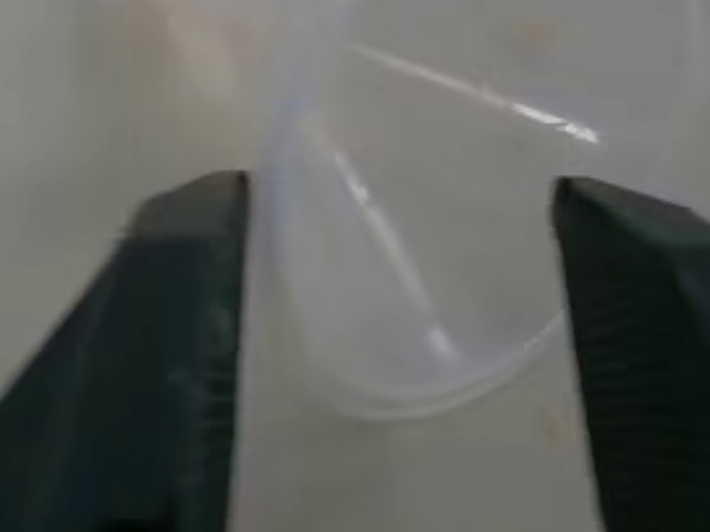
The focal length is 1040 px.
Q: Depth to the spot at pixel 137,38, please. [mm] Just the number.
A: 159
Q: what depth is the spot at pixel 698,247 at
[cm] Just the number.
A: 7.7
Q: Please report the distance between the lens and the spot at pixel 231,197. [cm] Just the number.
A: 8.7
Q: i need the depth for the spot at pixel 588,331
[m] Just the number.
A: 0.090
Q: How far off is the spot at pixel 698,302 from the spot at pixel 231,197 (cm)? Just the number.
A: 3.8
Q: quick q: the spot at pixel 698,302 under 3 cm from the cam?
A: No.
